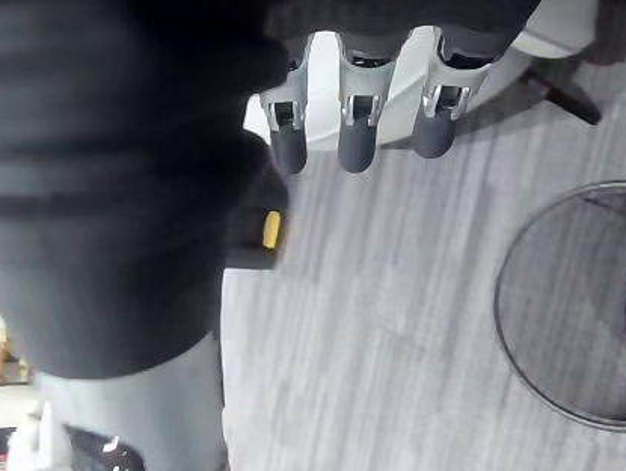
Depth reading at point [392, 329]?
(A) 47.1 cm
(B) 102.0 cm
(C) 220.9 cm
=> B
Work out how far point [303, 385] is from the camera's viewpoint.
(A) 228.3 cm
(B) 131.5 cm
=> B
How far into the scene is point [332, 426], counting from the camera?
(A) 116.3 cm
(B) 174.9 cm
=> A
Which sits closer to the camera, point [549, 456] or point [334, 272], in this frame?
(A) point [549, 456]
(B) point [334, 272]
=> A
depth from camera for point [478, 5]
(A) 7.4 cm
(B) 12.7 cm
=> A
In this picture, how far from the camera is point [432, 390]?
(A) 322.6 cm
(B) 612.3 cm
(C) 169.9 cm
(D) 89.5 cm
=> D
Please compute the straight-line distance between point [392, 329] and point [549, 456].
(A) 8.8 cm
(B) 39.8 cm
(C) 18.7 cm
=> B
